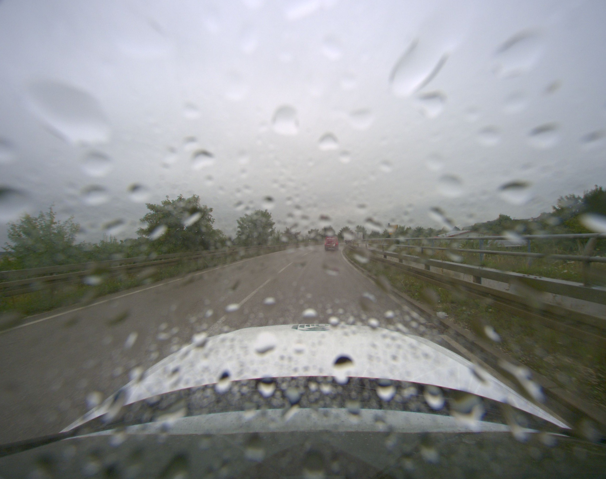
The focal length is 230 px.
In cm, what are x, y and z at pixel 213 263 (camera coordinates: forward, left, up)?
(1303, 541, -146)

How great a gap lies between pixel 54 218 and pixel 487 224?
334ft

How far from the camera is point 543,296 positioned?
3.59 meters

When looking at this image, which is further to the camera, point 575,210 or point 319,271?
point 575,210

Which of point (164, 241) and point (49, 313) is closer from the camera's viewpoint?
point (49, 313)

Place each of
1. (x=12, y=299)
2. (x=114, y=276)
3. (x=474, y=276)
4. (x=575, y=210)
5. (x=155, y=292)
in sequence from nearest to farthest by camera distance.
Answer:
(x=474, y=276) → (x=12, y=299) → (x=155, y=292) → (x=114, y=276) → (x=575, y=210)

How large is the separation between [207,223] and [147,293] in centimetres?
1149

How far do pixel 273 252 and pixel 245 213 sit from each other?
10.6m

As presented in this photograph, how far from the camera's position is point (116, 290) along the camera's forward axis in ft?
22.5

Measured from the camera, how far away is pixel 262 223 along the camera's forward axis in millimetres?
32922

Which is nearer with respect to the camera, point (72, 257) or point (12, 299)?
point (12, 299)

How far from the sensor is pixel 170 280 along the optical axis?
8.76 meters

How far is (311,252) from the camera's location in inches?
1061

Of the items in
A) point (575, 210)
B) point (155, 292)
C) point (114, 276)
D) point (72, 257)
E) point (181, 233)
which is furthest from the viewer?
point (575, 210)

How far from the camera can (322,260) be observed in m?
16.8

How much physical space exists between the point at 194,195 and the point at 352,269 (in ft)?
44.9

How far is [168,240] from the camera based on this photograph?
16.3m

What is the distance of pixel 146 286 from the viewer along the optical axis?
7.55 m

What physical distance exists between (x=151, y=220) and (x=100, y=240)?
6017 mm

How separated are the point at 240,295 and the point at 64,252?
8729 mm

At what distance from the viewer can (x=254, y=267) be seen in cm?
1253

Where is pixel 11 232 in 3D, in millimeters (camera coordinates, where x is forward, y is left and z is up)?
(9476, 12364, 233)

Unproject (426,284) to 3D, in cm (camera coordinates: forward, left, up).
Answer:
(602, -317, -122)
